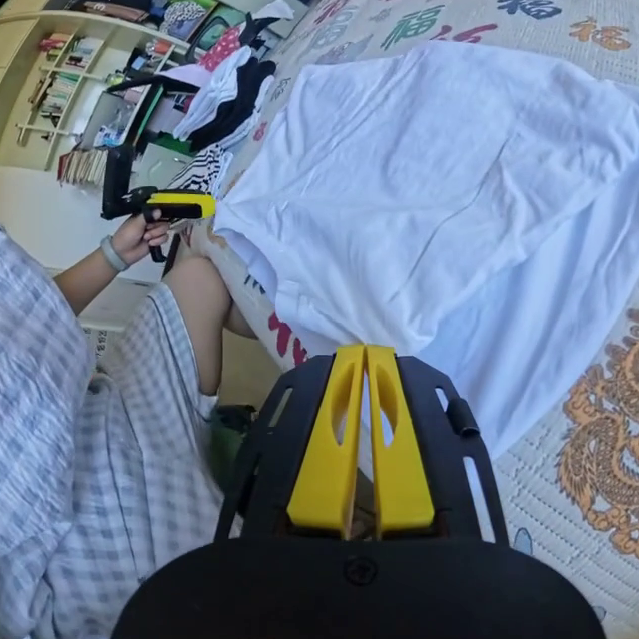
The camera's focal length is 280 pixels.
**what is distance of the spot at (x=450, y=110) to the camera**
21.2 cm

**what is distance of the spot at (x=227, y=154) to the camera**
65.9 cm

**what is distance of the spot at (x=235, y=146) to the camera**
66.0 cm

